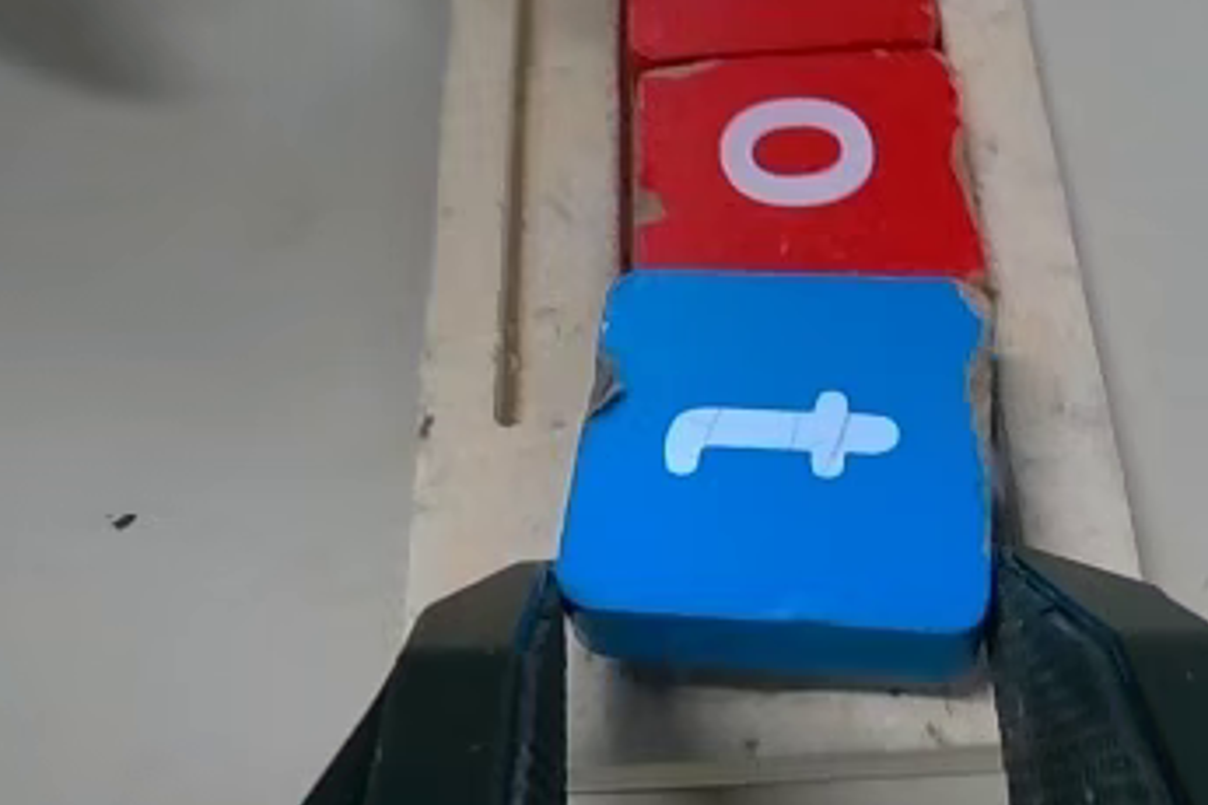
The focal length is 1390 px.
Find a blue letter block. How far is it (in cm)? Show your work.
Pixel: (782, 460)
Edge pixels: (575, 470), (985, 483)
Span in the image = sqrt((985 - 575)^2 + (483 - 470)^2) = 410 px
True span ≈ 2.8 cm
Depth = focal length * true span / span in the image = 1390 * 2.8 / 410 = 9.5 cm
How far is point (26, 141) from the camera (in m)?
0.152
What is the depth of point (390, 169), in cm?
14.4
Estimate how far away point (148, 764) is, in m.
0.114
